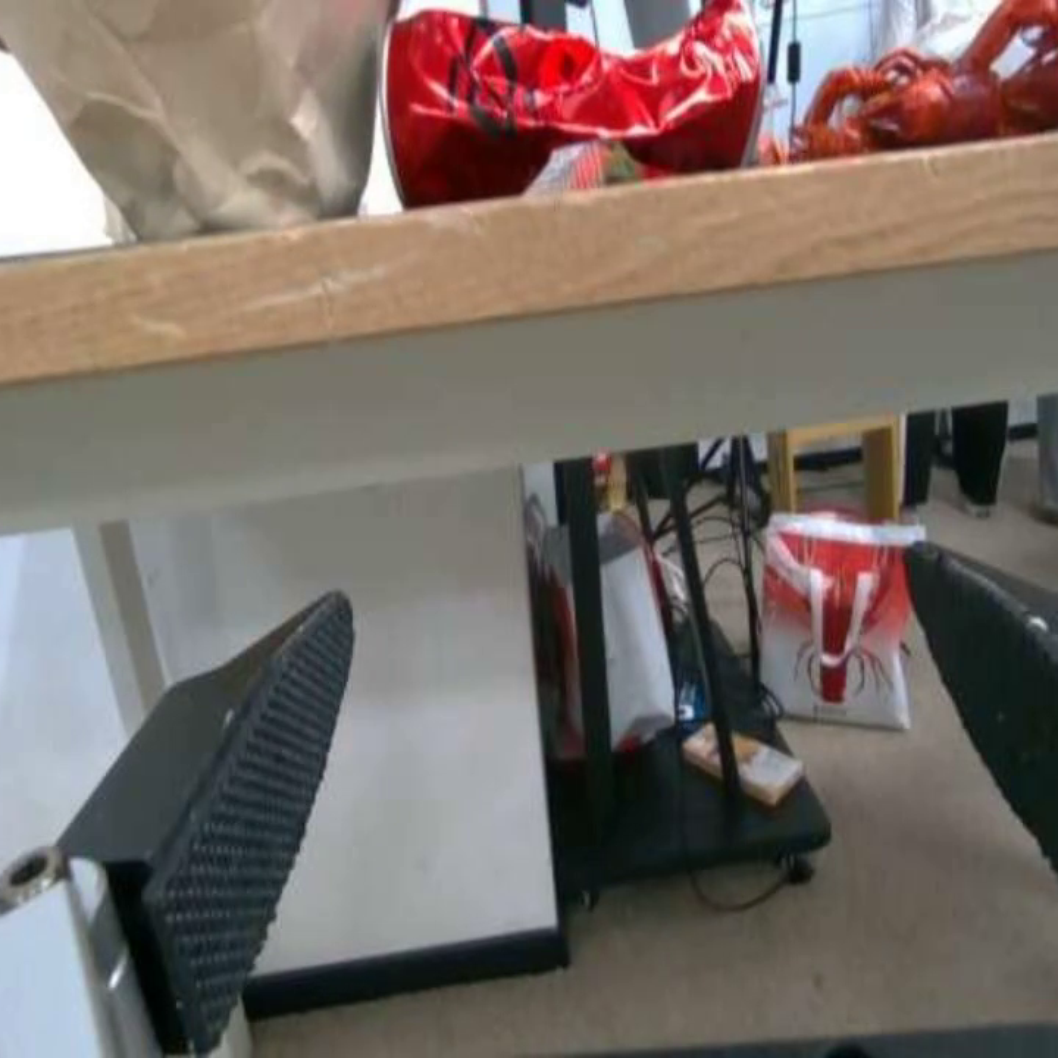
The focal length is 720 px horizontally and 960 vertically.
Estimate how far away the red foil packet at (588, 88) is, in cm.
24.0
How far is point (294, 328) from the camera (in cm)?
17.1
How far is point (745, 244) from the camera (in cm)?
17.3
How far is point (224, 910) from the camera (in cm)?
8.2
